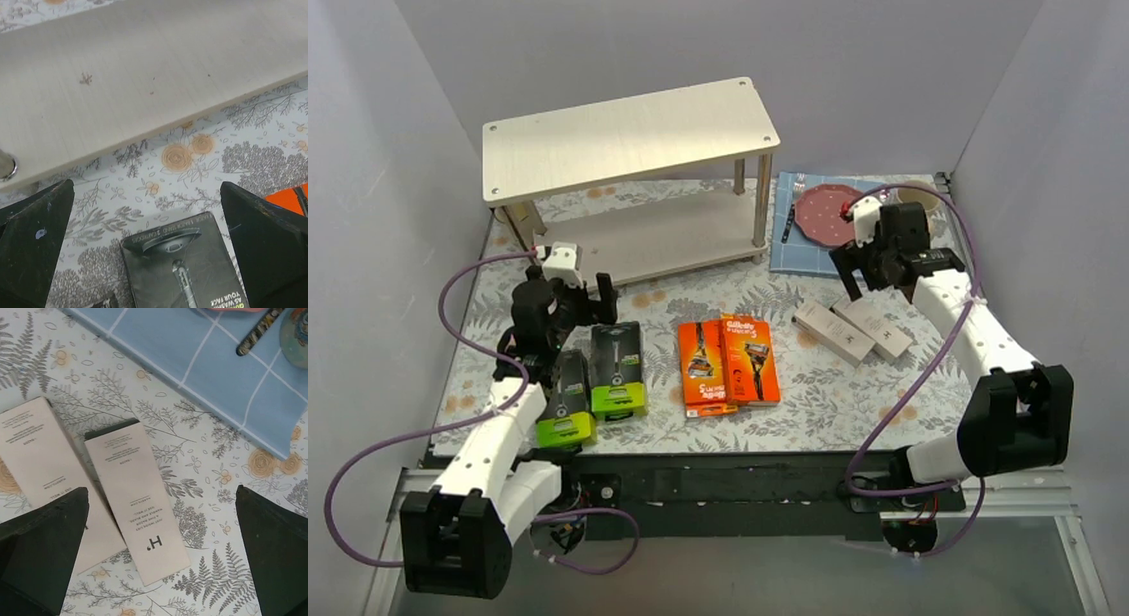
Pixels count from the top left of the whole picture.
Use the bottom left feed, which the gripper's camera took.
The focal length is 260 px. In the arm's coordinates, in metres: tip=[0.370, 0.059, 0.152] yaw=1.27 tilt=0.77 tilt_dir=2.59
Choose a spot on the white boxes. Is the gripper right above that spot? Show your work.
White boxes: pixel (38, 463)
Where the gripper would land: (137, 465)
Error right in the picture ≈ -0.087 m
Error up in the picture ≈ 0.004 m
Picture right, in the arm's axes = (cos(yaw), sin(yaw)) = (cos(1.27), sin(1.27)) = (0.296, 0.955)
Picture up, in the arm's axes = (-sin(yaw), cos(yaw)) = (-0.955, 0.296)
Move = error right * picture right + error up * picture up = -0.087 * (0.296, 0.955) + 0.004 * (-0.955, 0.296) = (-0.030, -0.082) m
New position = tip + move = (0.370, 0.059) + (-0.030, -0.082) = (0.340, -0.023) m
Length of the move = sqrt((-0.030)^2 + (-0.082)^2) = 0.087 m
Lined up (within 0.02 m)? 0.087 >= 0.02, so no
